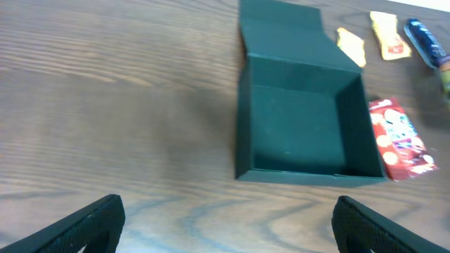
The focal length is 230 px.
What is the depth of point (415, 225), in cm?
37.9
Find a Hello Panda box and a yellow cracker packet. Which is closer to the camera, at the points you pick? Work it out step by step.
Hello Panda box: at (408, 161), depth ≈ 37.4 cm
Yellow cracker packet: at (350, 43), depth ≈ 48.6 cm
Comparison: 37.4 < 48.6
Closer to the camera: Hello Panda box
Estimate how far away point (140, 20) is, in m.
0.440
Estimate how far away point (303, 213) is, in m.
0.354
